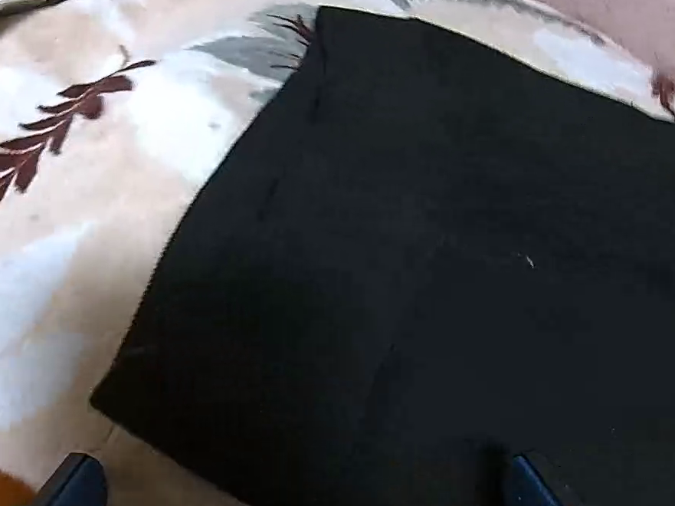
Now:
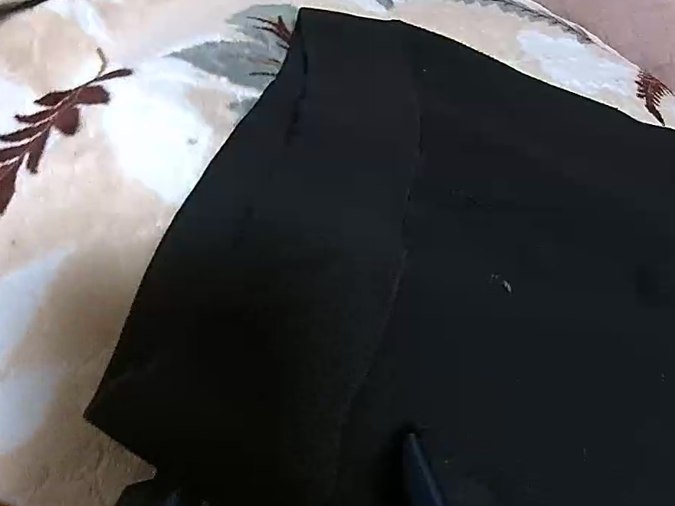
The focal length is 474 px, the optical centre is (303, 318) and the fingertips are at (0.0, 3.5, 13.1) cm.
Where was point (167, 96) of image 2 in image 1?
[190, 84]
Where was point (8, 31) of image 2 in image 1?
[32, 26]
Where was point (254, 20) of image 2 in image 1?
[274, 18]
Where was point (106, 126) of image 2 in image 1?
[129, 111]
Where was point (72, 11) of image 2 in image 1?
[95, 9]
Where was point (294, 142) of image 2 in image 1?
[317, 127]
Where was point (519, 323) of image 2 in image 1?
[543, 312]
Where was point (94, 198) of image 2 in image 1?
[117, 175]
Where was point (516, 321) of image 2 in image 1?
[540, 310]
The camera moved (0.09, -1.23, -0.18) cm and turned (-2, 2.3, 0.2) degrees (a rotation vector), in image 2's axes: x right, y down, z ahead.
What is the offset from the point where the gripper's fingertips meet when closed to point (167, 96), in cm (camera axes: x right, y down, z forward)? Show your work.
In image 1: (190, 84)
Lens distortion: too large to triangulate
Depth by eye ≈ 16.3 cm
Right of the camera ≈ -5.3 cm
Down from the camera ≈ -8.6 cm
From the fingertips = (right, down, depth) - fingertips = (-5.3, -8.6, 16.3) - (0.0, 3.5, 13.1) = (-5.3, -12.1, 3.2) cm
If I closed now, would that point be between the fingertips? no
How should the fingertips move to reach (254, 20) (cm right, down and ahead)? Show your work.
In image 1: (274, 18)
Lens distortion: too large to triangulate
Depth by eye ≈ 21.6 cm
Right of the camera ≈ -2.6 cm
Down from the camera ≈ -15.9 cm
From the fingertips = (right, down, depth) - fingertips = (-2.6, -15.9, 21.6) - (0.0, 3.5, 13.1) = (-2.6, -19.4, 8.5) cm
If I closed now, would that point be between the fingertips? no
